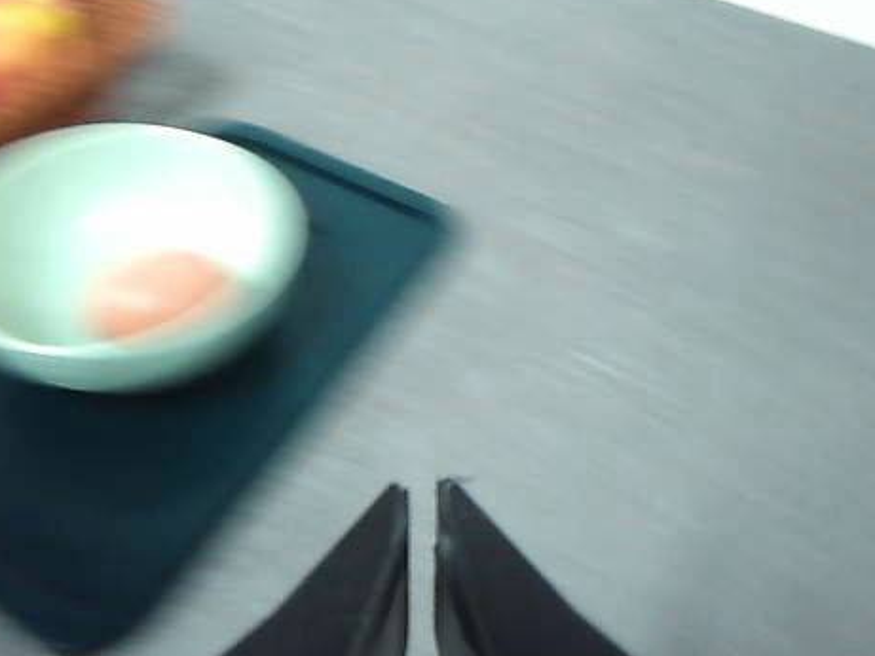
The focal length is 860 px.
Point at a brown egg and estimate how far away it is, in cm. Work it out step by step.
Position in the image: (148, 289)
Edges: (85, 313), (217, 266)
Span in the image = √((217 - 85)² + (313 - 266)²) = 140 px
Actual span ≈ 6.1 cm
Distance from the camera = focal length × actual span / span in the image = 860 × 6.1 / 140 = 37.5 cm
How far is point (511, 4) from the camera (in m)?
0.614
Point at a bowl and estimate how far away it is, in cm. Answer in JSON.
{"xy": [10, 241], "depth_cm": 37.3}
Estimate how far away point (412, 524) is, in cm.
33.6
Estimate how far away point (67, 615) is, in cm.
29.5
